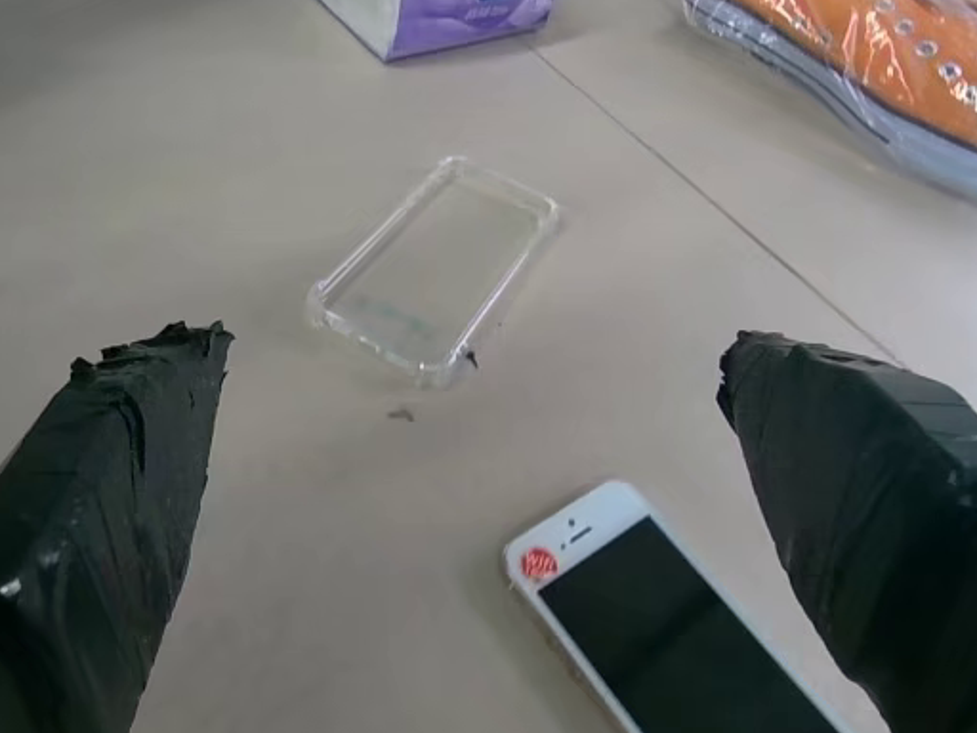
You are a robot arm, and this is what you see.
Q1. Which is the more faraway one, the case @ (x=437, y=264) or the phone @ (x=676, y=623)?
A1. The case.

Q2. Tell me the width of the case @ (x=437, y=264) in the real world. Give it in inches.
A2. Roughly 2.5 inches.

